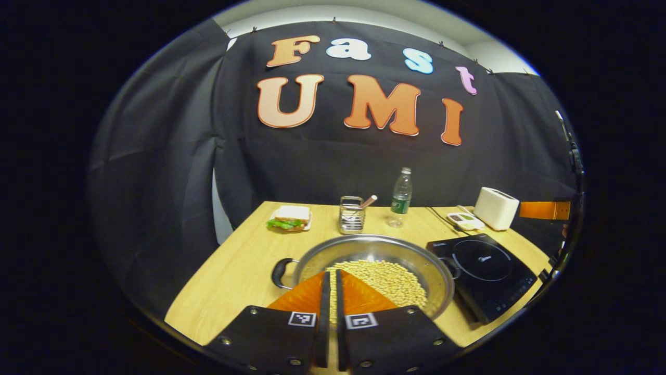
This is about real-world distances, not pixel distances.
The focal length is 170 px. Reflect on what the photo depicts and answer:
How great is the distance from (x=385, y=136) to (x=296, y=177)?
1.557 feet

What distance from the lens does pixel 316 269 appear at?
284 mm

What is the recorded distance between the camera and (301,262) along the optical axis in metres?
0.259

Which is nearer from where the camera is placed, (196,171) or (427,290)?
(427,290)

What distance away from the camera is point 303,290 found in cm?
10.2

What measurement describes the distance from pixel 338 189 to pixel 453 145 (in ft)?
2.344

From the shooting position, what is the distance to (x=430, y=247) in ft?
1.117

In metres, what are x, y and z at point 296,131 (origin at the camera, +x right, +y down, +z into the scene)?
(-0.167, -0.305, 0.699)

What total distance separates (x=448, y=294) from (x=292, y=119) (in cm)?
84.8

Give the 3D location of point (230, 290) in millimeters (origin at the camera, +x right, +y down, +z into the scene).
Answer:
(-201, 222, 222)

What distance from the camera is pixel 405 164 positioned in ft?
2.491

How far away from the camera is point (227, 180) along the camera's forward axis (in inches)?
28.28

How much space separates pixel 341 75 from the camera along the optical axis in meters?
0.599

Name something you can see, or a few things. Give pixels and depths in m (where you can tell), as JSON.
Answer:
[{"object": "table", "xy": [239, 260], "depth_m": 0.318}, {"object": "steel pot", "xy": [364, 246], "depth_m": 0.344}, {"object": "wire holder", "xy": [351, 221]}, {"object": "water bottle", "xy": [399, 198]}, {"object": "sandwich plate", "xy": [289, 216], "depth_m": 0.489}, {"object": "black induction cooktop", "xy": [486, 268]}]

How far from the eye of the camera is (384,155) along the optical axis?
744 millimetres

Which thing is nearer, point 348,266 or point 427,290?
point 427,290

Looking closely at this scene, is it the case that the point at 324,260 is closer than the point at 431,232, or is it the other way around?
the point at 324,260

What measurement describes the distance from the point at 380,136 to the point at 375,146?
0.193 ft
